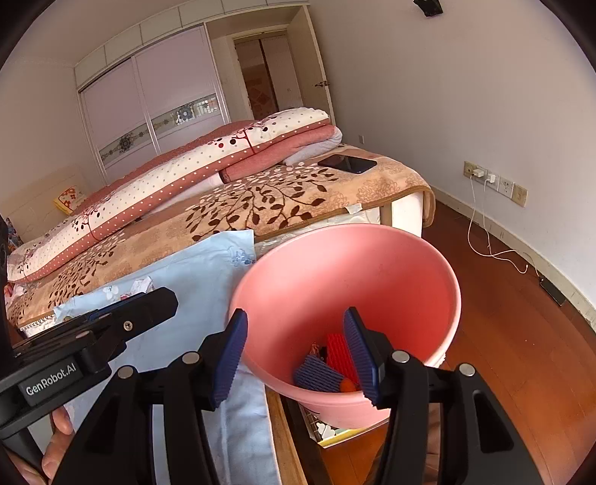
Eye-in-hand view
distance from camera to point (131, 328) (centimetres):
8.9
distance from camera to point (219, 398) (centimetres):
6.6
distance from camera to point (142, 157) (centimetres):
215.6
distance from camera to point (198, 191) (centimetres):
63.5
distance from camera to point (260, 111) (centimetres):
308.9
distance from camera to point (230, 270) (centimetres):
32.4
